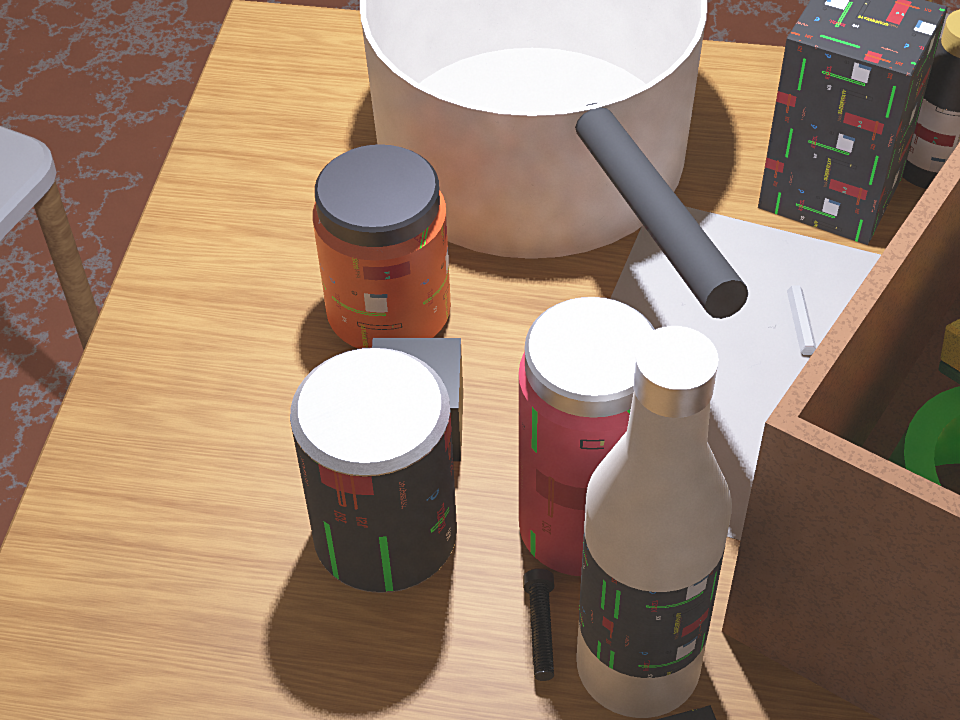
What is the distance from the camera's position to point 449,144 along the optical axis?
84.6cm

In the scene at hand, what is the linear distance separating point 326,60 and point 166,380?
0.935 ft

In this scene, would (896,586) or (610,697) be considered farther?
(610,697)

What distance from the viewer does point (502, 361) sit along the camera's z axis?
853 millimetres

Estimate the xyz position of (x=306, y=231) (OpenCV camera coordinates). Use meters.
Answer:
(-0.106, -0.078, 0.921)

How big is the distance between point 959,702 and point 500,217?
0.37m

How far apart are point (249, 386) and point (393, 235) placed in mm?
131

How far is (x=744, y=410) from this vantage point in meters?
0.83

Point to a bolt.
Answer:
(540, 620)

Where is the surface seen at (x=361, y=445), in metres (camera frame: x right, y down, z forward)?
(-0.053, 0.038, 0.681)

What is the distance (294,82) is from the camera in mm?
1009

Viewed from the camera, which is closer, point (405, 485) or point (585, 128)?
point (405, 485)

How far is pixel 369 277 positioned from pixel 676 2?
276 mm

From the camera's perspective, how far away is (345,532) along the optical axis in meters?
0.72

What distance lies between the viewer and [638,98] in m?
0.82

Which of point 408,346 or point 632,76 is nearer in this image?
point 408,346

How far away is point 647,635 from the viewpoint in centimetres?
65.2

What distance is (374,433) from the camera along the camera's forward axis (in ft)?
2.25
